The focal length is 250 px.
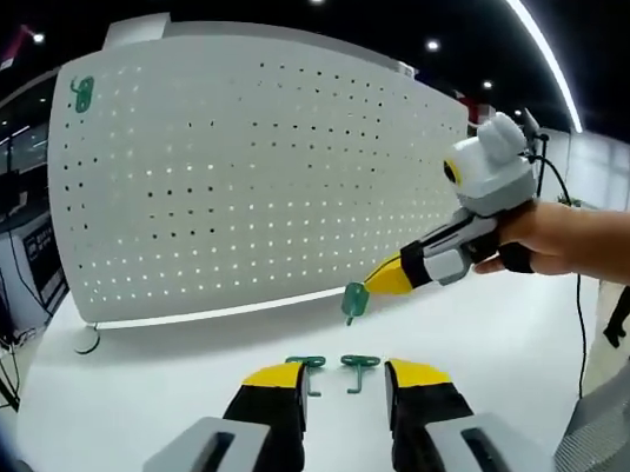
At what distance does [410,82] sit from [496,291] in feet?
1.438

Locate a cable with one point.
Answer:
[83, 340]

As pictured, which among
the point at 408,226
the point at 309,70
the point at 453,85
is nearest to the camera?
the point at 309,70

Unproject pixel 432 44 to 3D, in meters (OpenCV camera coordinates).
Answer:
(1.519, -2.697, 2.388)

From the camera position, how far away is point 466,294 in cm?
40.1

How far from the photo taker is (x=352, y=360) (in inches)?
9.70

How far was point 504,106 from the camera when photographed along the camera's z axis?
11.413ft

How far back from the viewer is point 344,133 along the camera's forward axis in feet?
1.056

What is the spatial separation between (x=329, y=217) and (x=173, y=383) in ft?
0.976

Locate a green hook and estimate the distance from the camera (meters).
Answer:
(356, 300), 0.228 meters

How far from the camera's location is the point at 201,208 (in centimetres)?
27.9

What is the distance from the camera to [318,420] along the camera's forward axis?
0.185 m

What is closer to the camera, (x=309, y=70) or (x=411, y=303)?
(x=309, y=70)

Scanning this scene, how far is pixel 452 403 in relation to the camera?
5.7cm

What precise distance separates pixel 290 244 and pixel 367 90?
0.250m

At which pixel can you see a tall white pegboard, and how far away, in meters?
(253, 181), 0.295 meters

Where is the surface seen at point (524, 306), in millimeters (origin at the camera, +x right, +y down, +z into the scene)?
(406, 136, 344)

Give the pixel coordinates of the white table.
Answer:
[136, 393]

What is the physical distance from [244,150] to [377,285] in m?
0.213

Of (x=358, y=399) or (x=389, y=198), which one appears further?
(x=389, y=198)

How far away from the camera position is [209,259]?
0.990ft
